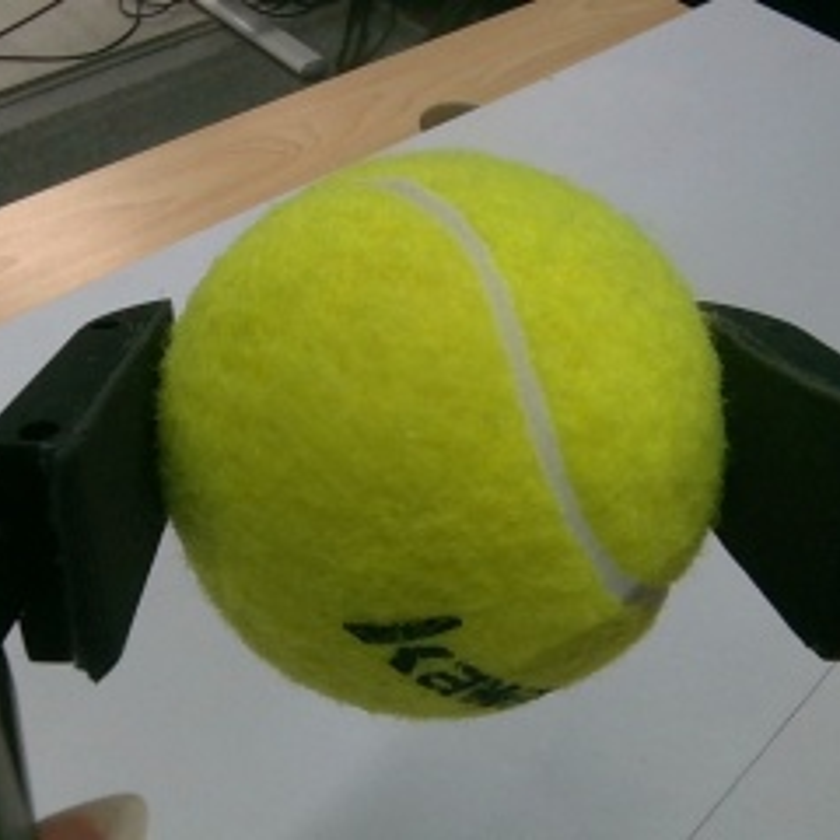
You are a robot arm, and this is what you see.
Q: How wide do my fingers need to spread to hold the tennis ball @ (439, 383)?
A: 2.2in.
